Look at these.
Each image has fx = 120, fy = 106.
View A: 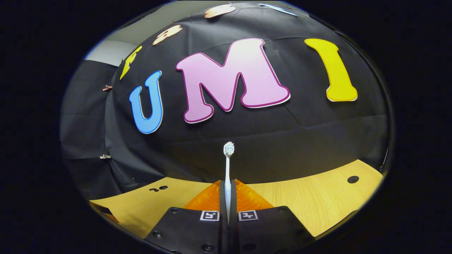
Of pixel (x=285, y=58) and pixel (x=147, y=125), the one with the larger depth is pixel (x=147, y=125).
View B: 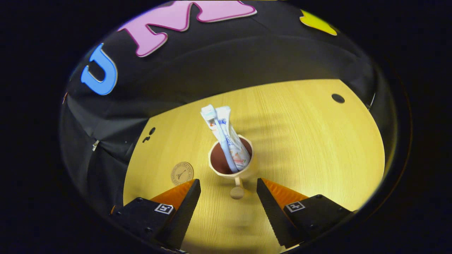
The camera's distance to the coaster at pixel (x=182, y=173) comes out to 30 cm.
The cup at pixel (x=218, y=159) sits 21 cm from the camera.
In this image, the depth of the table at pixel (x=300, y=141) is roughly 23 cm.
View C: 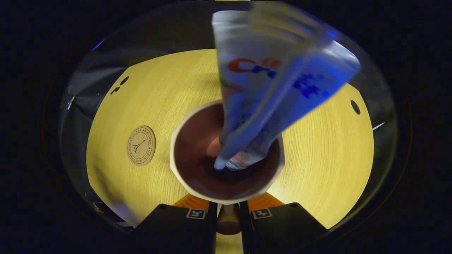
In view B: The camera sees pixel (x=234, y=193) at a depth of 14 cm.
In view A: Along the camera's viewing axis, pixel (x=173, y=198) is 37 cm out.
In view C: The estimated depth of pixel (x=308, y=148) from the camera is 16 cm.
